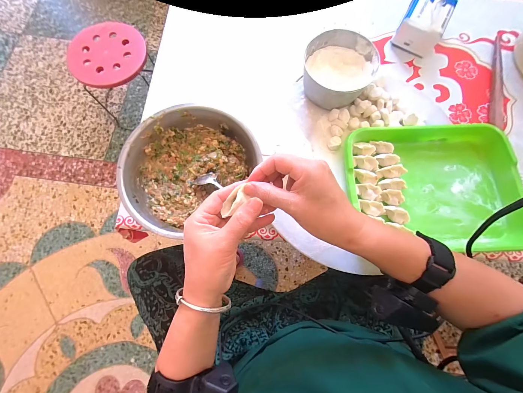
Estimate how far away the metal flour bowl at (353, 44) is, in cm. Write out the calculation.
Edges: (341, 28), (341, 107)
Actual size ≈ 16.0 cm
Size in the image = 107 - 28 = 79 px
Focal length ≈ 220 px
Distance from the camera = focal length · actual size / size in the image = 220 · 16.0 / 79 = 44.6 cm
